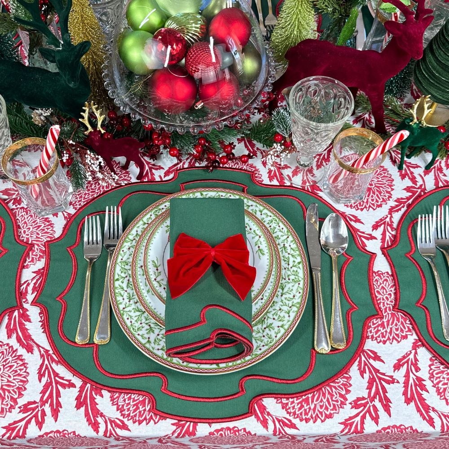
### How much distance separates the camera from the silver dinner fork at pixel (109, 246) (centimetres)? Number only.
86.4

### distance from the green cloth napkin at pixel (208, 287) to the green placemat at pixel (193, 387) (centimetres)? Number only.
13.2

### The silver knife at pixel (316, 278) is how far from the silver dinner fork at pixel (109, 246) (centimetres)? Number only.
29.3

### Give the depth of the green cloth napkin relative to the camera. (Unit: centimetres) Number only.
76.8

